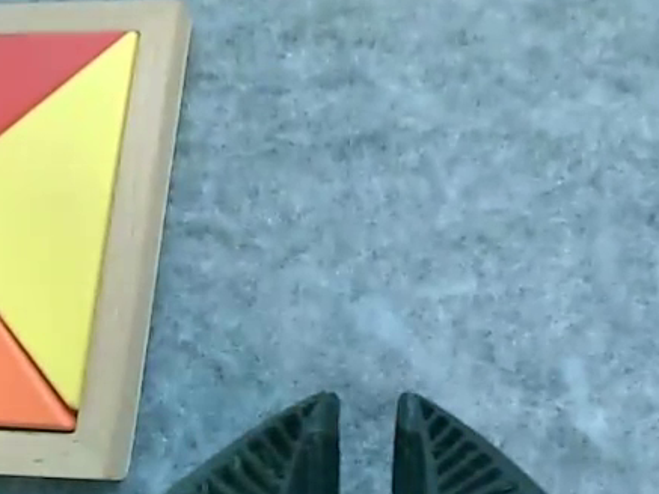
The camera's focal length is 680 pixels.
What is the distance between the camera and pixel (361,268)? 0.160 m
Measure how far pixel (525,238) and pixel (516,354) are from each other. 0.027 m
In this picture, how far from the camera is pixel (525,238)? 0.155 m
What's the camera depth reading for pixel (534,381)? 0.145 m
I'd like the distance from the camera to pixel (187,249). 0.170 m
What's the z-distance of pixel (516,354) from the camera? 0.147 m
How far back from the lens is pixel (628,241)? 0.151 m
